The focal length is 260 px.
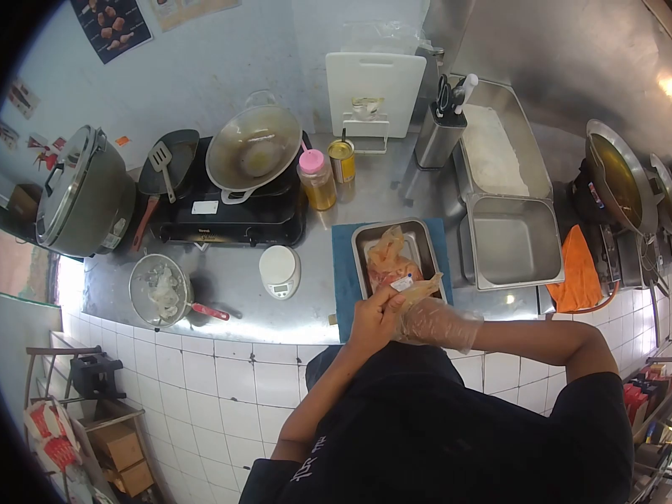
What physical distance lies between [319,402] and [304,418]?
44 millimetres

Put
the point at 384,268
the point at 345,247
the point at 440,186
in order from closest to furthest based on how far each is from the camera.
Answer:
the point at 384,268 < the point at 345,247 < the point at 440,186

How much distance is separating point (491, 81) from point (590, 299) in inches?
38.12

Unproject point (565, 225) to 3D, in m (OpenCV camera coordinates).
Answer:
(0.986, -0.117, 0.781)

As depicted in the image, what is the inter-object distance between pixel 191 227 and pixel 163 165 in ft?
0.77

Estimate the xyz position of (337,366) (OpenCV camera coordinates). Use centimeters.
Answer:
(-0.2, 19.4, 40.8)

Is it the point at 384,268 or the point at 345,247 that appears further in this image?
the point at 345,247

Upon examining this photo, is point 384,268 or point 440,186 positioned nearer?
point 384,268

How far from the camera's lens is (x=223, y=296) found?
2.591 ft

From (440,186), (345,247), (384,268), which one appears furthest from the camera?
(440,186)

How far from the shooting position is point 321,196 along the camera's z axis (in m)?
0.71

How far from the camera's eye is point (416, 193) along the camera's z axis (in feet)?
3.42

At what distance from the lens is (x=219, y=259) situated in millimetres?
779

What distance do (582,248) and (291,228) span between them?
1.05 metres

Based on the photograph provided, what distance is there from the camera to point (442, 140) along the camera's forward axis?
69.2 centimetres

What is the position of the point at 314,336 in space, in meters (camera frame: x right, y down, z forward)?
(-0.063, 0.234, 0.690)

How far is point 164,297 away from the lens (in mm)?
665

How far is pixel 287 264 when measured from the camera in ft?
2.34

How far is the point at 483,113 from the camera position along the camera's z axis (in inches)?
31.68

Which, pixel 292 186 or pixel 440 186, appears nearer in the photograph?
pixel 292 186

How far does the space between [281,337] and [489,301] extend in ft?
2.04

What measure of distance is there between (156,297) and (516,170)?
129.9cm

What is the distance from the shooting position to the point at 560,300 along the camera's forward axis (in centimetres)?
62.3
